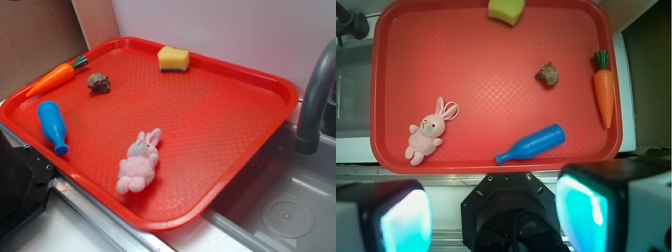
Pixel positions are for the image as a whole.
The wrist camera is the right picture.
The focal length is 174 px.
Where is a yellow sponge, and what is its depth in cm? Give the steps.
Location: (506, 10)
Opposite edges: (487, 13), (521, 13)
Span in the image = 521 − 487 = 34 px
True span ≈ 5.7 cm
Distance = focal length × true span / span in the image = 174 × 5.7 / 34 = 29.2 cm
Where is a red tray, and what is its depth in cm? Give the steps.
Location: (380, 94)
Opposite edges: (371, 87), (618, 87)
Span in the image = 618 − 371 = 247 px
True span ≈ 40.7 cm
Distance = focal length × true span / span in the image = 174 × 40.7 / 247 = 28.7 cm
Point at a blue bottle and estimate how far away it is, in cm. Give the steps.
Location: (531, 144)
Opposite edges: (496, 162), (563, 131)
Span in the image = √((563 − 496)² + (162 − 131)²) = 74 px
True span ≈ 10.8 cm
Distance = focal length × true span / span in the image = 174 × 10.8 / 74 = 25.4 cm
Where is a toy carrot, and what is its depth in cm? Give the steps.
Location: (603, 95)
Opposite edges: (603, 50), (603, 122)
Span in the image = 122 − 50 = 72 px
True span ≈ 11.9 cm
Distance = focal length × true span / span in the image = 174 × 11.9 / 72 = 28.8 cm
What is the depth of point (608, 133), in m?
0.283
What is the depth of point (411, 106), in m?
0.284
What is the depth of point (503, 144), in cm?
28.0
